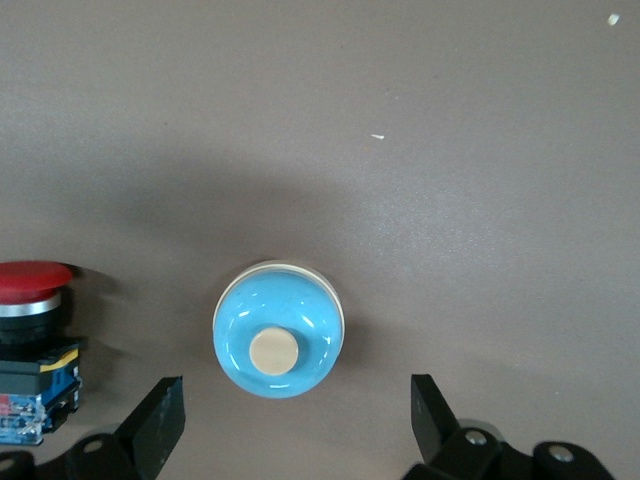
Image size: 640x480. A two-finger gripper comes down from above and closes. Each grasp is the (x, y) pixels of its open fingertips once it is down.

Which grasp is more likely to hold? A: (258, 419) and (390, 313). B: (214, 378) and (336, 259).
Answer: B

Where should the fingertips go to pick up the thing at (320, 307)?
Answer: [[194, 302], [361, 343]]

